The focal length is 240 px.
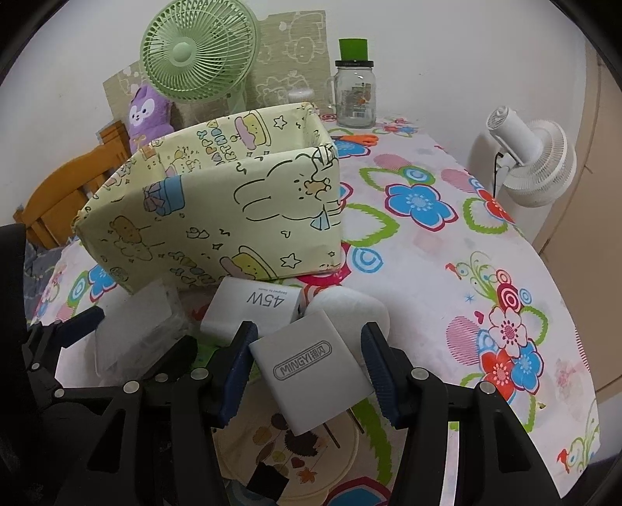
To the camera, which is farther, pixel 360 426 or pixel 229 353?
pixel 360 426

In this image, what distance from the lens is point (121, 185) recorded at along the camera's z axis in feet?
0.55

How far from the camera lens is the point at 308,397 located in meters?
0.09

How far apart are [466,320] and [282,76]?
0.58 metres

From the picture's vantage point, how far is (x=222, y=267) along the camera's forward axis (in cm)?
16.5

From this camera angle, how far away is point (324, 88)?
1.493ft

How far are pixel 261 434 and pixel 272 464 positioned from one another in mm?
18

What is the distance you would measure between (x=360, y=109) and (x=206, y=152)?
0.30 metres

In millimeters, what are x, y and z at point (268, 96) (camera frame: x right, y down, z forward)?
(-97, -406, 463)

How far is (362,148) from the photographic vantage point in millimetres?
335

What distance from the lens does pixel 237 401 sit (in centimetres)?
7.7

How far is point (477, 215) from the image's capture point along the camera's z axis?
215mm

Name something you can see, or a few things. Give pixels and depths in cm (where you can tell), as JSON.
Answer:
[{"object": "round leaf-print coaster", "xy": [287, 455], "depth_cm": 9.3}, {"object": "yellow cartoon-print storage box", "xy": [218, 217], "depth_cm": 12.9}, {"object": "green fan", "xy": [197, 50]}, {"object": "white MINGYI charger", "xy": [311, 365], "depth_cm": 9.3}, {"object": "purple plush", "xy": [148, 112], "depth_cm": 36.7}, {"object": "green-lidded jar", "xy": [354, 93], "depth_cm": 35.0}]

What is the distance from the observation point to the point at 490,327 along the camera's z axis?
0.447 feet

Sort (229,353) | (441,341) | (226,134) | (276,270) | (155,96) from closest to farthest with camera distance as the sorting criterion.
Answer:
(229,353)
(441,341)
(276,270)
(226,134)
(155,96)

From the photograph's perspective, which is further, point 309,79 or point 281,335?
point 309,79

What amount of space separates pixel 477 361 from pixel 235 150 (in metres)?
0.29

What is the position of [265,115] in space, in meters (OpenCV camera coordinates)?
(-0.046, -0.157, 0.211)
